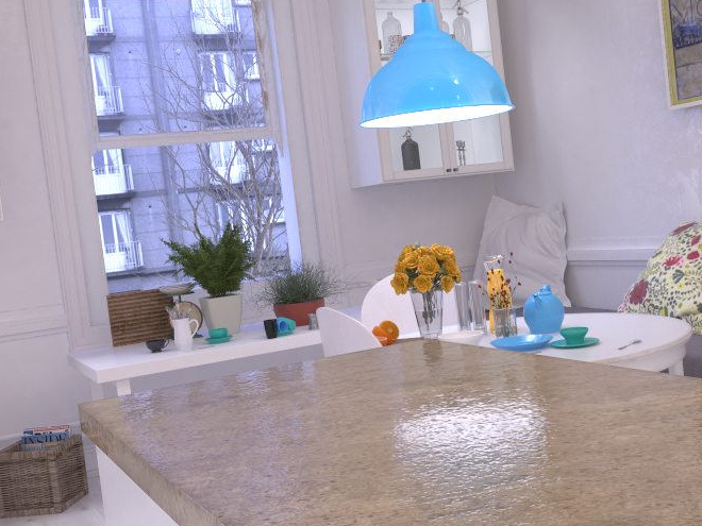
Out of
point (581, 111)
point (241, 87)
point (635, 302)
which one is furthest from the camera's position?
point (241, 87)

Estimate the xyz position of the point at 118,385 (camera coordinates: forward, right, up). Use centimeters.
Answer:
(369, -89, -47)

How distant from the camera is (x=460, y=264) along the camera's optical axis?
543 centimetres

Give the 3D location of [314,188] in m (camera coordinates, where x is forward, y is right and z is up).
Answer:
(5.08, -0.19, 0.40)

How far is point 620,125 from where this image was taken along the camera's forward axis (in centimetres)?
451

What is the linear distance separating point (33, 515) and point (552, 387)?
10.9 feet

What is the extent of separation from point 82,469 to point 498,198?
8.57 ft

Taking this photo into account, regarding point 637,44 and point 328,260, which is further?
point 328,260

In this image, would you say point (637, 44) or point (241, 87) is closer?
point (637, 44)

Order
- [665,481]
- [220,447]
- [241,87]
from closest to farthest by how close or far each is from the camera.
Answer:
[665,481] → [220,447] → [241,87]

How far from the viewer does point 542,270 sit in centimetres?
502

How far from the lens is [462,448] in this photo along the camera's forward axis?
982 mm

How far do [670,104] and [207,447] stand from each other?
349 centimetres

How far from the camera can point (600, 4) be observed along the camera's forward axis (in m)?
4.53

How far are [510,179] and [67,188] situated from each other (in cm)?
242

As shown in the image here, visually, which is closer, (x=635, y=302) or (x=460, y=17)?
(x=635, y=302)

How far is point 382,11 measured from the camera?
15.8ft

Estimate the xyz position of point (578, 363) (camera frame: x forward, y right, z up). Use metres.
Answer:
(1.37, 0.33, -0.15)

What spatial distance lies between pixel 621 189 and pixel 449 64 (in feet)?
5.71

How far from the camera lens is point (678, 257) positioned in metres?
3.75

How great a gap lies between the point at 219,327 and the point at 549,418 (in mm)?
3308

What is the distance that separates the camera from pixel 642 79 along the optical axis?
171 inches

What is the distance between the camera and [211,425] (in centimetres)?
126
